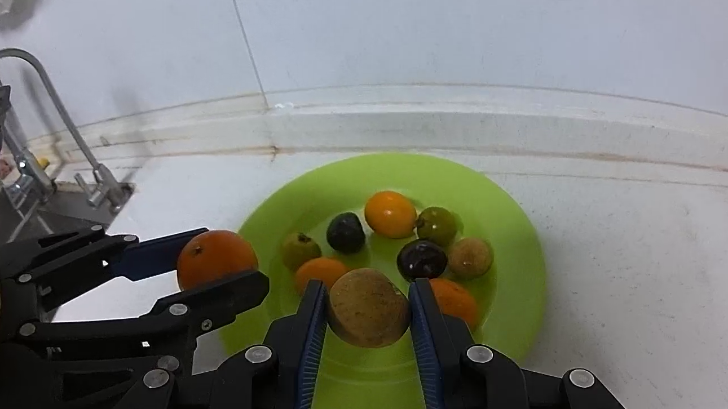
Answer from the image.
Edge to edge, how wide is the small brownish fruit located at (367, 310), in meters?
0.027 meters

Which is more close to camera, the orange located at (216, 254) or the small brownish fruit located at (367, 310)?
the small brownish fruit

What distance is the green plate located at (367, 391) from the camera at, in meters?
0.168 meters

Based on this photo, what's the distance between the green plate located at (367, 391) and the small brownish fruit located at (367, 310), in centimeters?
9.7 centimeters

